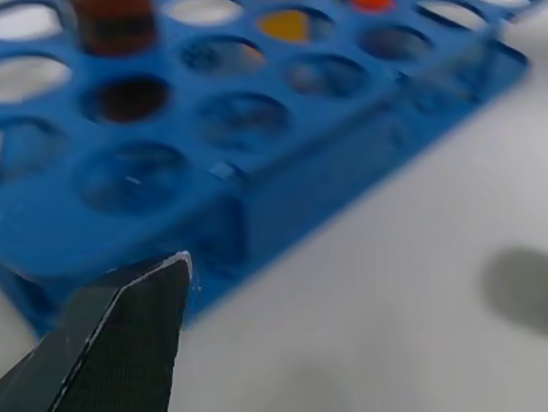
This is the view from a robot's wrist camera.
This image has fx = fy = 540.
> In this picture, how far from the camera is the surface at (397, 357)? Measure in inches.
5.9 in
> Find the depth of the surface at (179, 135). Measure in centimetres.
15.6 cm
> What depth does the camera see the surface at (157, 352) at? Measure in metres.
0.085 m
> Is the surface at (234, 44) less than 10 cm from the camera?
nope
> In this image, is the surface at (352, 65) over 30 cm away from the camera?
nope
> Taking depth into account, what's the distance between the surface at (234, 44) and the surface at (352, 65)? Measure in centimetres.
4.3 cm
